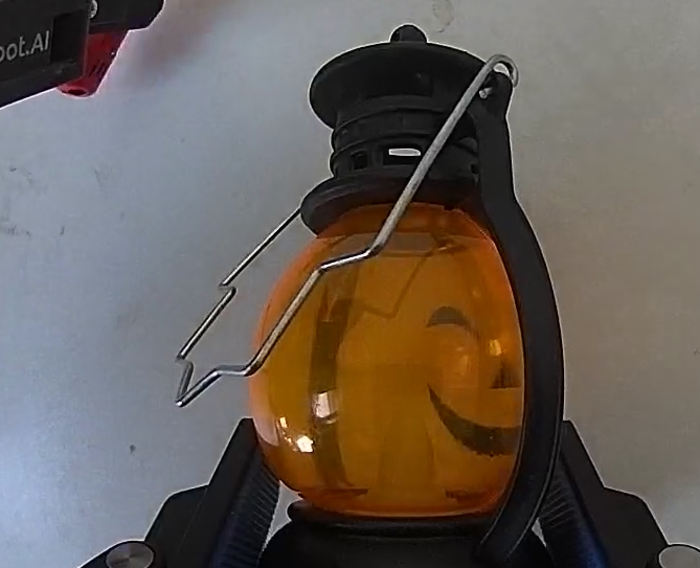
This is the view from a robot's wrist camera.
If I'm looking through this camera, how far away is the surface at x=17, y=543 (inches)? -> The surface at x=17, y=543 sits about 6.6 in away.
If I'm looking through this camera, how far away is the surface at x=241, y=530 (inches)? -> The surface at x=241, y=530 sits about 3.7 in away.
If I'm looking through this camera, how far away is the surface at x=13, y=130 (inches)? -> The surface at x=13, y=130 sits about 7.7 in away.
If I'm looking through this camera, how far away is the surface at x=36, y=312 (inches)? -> The surface at x=36, y=312 sits about 7.0 in away.
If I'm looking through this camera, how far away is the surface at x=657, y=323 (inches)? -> The surface at x=657, y=323 sits about 5.0 in away.
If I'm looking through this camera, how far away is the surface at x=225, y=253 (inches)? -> The surface at x=225, y=253 sits about 6.4 in away.
